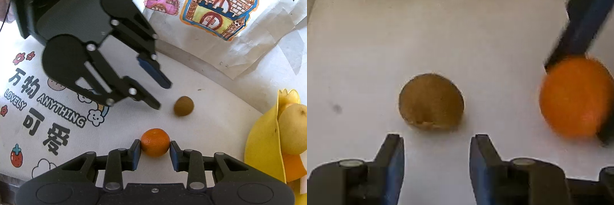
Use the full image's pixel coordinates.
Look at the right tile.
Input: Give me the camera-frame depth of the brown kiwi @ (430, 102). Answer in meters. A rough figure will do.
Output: The brown kiwi @ (430, 102) sits about 0.18 meters away.
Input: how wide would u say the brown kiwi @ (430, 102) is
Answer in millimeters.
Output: 29 millimeters wide.
